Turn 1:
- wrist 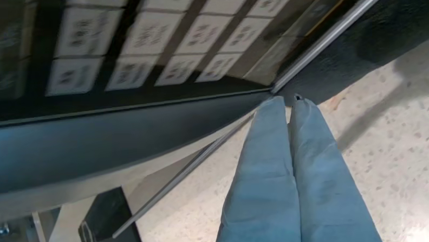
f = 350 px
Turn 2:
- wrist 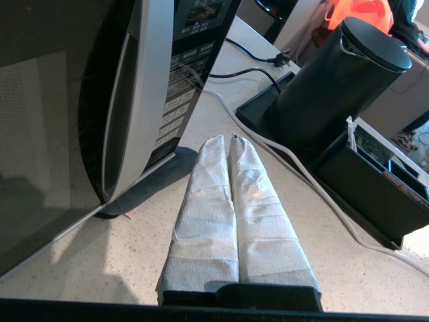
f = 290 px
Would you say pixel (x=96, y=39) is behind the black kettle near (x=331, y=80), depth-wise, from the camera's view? no
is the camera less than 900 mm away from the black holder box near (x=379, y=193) yes
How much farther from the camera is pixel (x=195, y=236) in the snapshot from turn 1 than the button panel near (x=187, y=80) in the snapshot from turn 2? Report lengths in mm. 113 mm
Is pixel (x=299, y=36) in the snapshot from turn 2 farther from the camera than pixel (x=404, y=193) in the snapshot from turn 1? yes
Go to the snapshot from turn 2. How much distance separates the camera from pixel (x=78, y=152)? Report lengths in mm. 211 mm
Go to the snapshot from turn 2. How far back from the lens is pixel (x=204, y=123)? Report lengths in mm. 509 mm
